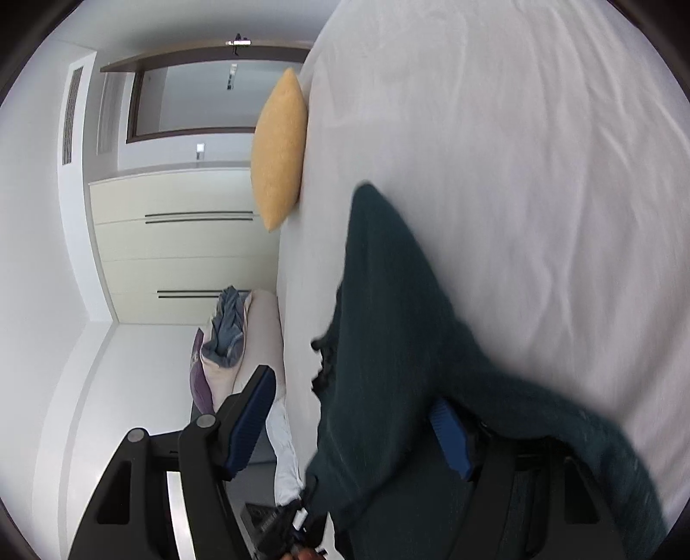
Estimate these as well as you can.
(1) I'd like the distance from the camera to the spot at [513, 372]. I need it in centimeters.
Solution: Approximately 7.9 cm.
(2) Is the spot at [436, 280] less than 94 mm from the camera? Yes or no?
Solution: no
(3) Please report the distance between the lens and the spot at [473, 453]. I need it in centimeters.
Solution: It's 6.5 cm away.
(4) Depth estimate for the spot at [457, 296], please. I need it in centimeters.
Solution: 11.1 cm or so.
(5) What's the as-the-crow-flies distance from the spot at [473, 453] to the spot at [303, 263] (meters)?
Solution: About 0.534 m.
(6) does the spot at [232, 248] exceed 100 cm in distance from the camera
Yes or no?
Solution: yes
